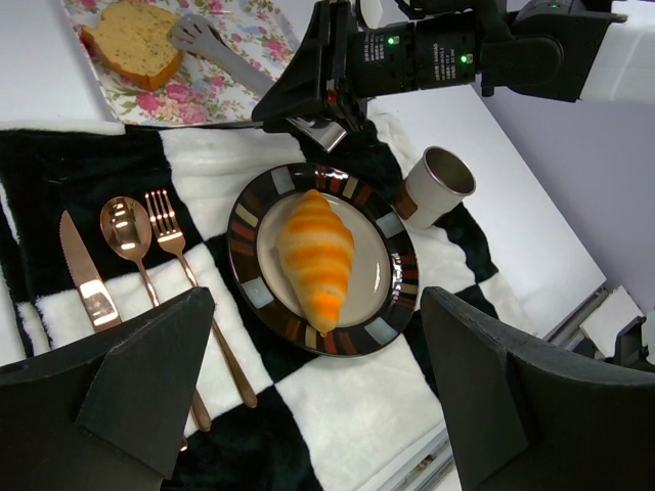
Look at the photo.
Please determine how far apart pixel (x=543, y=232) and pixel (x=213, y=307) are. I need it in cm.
67.3 cm
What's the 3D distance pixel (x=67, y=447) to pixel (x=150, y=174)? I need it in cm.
35.1 cm
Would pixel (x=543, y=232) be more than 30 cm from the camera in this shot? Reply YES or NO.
YES
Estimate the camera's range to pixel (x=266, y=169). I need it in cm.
44.0 cm
